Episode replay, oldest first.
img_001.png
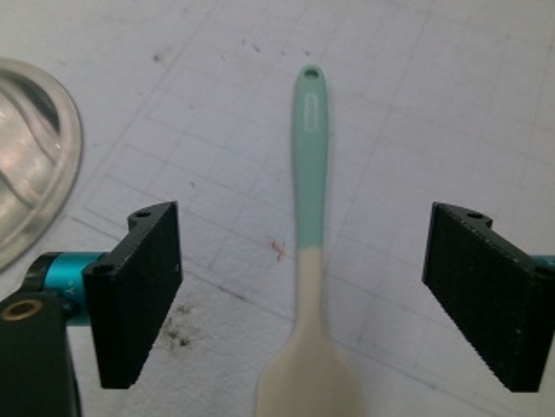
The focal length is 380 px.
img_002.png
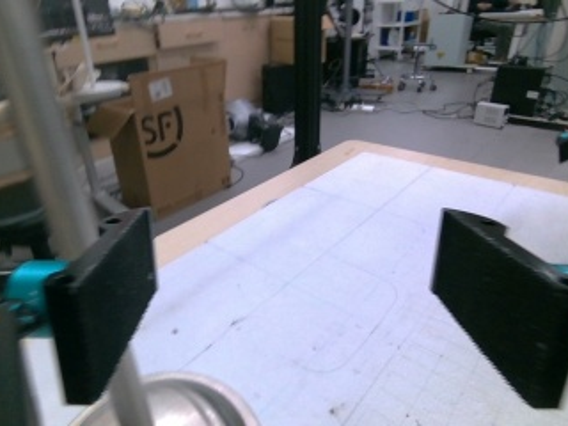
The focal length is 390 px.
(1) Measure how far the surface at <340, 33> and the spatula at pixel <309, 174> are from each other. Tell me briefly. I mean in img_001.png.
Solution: Just about 4.0 inches.
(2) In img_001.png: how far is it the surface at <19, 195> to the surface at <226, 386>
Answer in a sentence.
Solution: It's about 5.4 inches.
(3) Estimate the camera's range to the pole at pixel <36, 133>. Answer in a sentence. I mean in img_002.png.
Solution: It's roughly 5.1 inches from the lens.
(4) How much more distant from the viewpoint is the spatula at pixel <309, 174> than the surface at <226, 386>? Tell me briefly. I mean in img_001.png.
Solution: Roughly 1.5 inches farther from the camera.
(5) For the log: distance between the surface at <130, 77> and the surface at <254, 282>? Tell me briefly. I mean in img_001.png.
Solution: Close to 5.5 inches.
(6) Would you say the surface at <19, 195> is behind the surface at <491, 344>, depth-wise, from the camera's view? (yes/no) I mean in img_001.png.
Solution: Yes.
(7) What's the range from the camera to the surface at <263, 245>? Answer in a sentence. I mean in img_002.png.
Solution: The surface at <263, 245> sits about 18.5 inches away.
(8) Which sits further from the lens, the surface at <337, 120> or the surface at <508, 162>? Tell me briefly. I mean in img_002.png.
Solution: Probably the surface at <337, 120>.
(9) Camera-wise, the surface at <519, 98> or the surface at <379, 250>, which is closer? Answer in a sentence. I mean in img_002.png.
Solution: The surface at <379, 250> is nearer.
